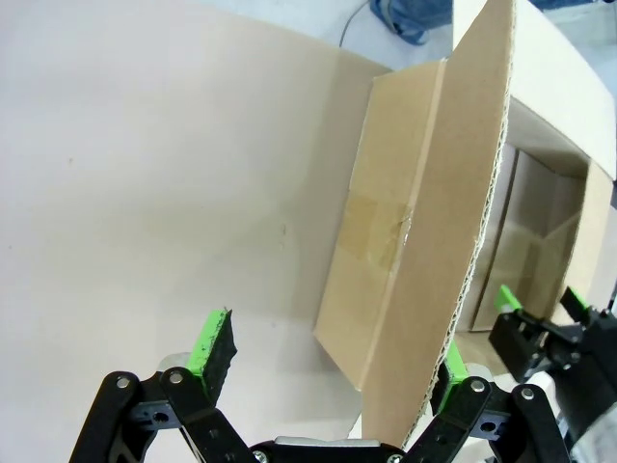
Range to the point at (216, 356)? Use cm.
11.4 cm
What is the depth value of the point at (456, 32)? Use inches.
8.0 in
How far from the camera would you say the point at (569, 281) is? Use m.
0.319 m
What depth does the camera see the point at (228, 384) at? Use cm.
32.4 cm
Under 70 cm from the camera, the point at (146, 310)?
Yes
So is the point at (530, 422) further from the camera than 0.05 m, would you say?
Yes
